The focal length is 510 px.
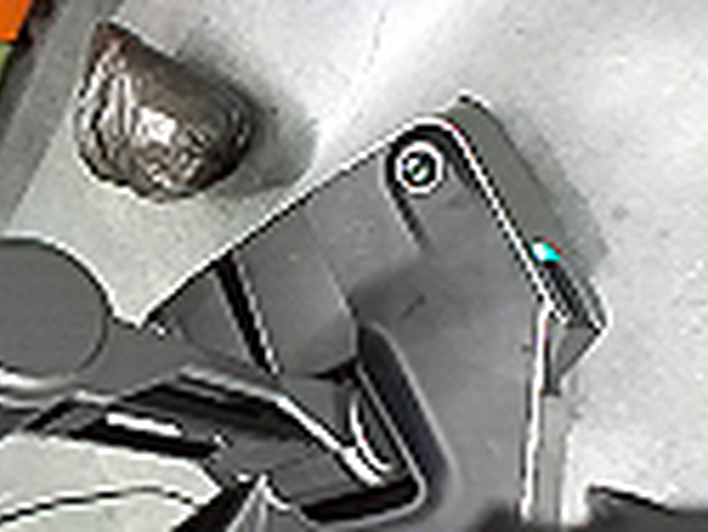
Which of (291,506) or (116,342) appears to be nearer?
(116,342)

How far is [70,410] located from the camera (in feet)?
1.18

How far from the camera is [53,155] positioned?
4.244 feet

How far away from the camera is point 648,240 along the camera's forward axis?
0.73 metres

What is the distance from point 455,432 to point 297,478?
219 millimetres

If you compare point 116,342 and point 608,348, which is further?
point 608,348

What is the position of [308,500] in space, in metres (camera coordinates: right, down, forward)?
(-0.059, 0.310, 0.671)

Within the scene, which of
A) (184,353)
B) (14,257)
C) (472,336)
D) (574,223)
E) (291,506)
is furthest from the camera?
(574,223)

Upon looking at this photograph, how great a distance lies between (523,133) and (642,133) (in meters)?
0.16

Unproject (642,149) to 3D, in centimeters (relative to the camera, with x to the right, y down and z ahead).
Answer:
(40.7, -16.4, 71.7)

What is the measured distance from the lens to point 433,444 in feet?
1.97

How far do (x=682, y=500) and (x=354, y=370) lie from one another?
1.745ft

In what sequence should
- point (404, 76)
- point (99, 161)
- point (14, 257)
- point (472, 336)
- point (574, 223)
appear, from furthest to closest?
point (99, 161) > point (404, 76) > point (574, 223) > point (472, 336) > point (14, 257)

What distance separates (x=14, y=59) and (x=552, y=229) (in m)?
1.36

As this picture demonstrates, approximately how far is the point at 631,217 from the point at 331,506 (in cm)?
59.1

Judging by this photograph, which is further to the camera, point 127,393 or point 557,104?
point 557,104

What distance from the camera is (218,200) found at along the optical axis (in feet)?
3.56

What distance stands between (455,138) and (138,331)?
1.232 ft

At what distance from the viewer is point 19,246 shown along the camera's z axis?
0.36m

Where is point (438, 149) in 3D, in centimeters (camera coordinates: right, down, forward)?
(9.4, -12.8, 56.2)

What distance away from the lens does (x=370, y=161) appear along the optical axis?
0.61 meters

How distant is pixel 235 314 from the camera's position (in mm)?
766

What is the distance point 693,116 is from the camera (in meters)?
0.69
